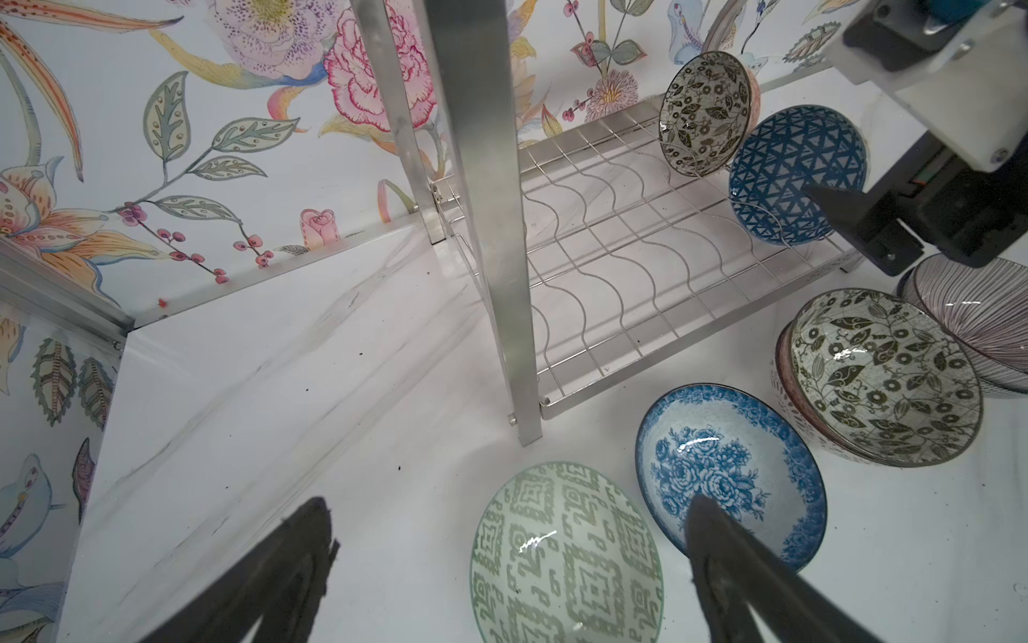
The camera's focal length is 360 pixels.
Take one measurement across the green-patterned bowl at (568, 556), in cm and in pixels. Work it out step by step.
Real size ≈ 12.0 cm
Edge pixels: (471, 552), (658, 552)
Size in pixels = 658 - 471 = 187 px
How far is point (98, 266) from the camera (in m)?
0.42
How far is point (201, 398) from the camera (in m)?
0.38
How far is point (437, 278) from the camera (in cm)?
43.3
